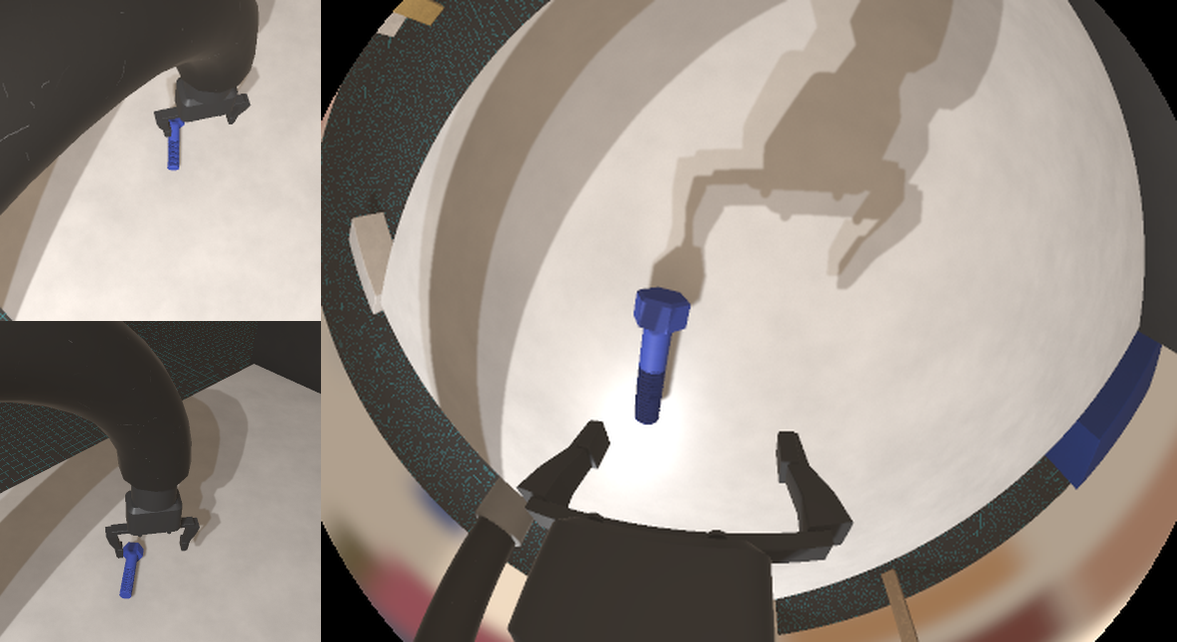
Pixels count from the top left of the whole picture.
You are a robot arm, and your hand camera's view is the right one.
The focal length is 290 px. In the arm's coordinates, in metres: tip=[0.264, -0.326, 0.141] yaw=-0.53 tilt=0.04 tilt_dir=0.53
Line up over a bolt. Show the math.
Bolt: at (654, 348)
Going straight down, the gripper lands at: (703, 368)
Gap right in the image ≈ -0.021 m
Gap up in the image ≈ 0.022 m
Image right, in the arm's axes = (cos(yaw), sin(yaw)) = (cos(-0.53), sin(-0.53)) = (0.863, -0.506)
Image up, in the arm's axes = (-sin(yaw), cos(yaw)) = (0.506, 0.863)
Move = gap right × image right + gap up × image up = -0.021 × (0.863, -0.506) + 0.022 × (0.506, 0.863) = (-0.007, 0.030) m
New position = tip + move = (0.264, -0.326) + (-0.007, 0.030) = (0.257, -0.296) m
Distance to move = √((-0.007)² + 0.030²) = 0.031 m
Lined up before moving (within 0.02 m)? 0.031 ≥ 0.02, so no
